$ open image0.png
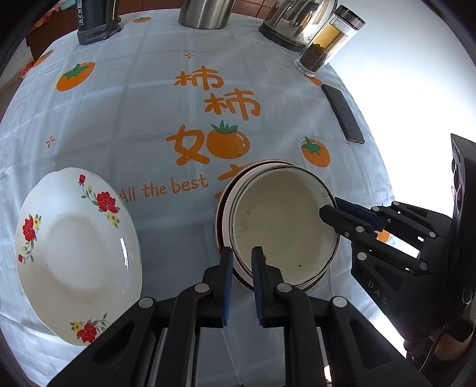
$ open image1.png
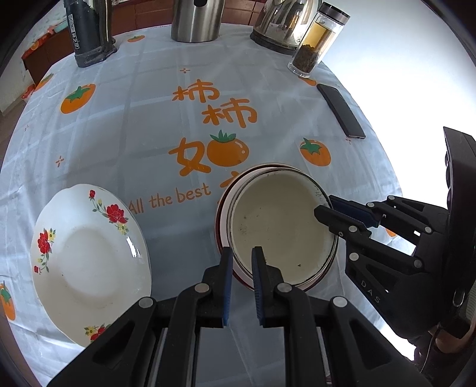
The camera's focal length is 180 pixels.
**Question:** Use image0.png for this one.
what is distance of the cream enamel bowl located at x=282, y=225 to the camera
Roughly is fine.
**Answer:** 181 mm

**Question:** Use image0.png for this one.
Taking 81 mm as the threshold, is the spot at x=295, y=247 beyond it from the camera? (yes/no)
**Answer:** yes

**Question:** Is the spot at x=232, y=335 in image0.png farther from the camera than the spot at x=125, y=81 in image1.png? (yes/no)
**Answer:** no

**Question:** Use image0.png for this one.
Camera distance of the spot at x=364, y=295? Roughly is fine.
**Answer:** 253 mm

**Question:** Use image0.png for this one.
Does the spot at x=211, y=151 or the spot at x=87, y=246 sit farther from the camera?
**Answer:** the spot at x=211, y=151

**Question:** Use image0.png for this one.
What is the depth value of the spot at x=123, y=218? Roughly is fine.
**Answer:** 132 mm

